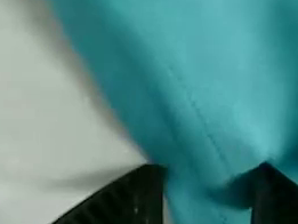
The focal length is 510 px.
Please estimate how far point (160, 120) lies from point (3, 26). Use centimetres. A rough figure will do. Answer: 4cm
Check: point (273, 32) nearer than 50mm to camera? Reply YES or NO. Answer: NO
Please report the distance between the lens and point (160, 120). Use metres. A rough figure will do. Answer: 0.11m
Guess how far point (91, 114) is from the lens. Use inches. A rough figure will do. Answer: 5in
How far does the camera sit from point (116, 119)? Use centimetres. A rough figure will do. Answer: 12cm
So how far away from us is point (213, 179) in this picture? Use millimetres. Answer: 124mm
